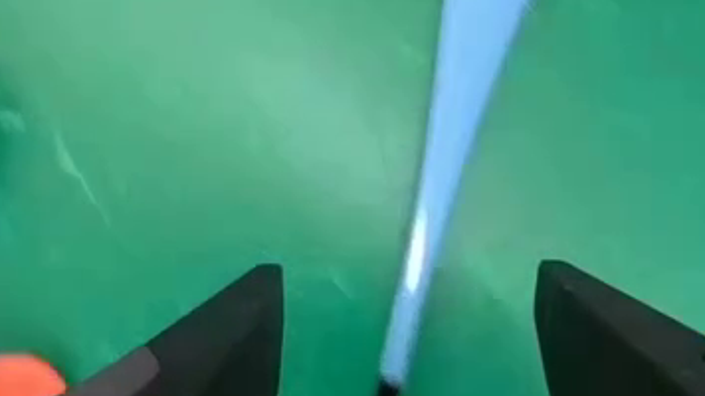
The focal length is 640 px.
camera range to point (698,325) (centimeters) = 14.9
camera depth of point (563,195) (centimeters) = 15.0
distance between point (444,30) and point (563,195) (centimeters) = 4.7
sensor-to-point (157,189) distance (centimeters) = 14.3
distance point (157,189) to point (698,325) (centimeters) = 12.8
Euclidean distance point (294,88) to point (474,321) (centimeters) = 6.7
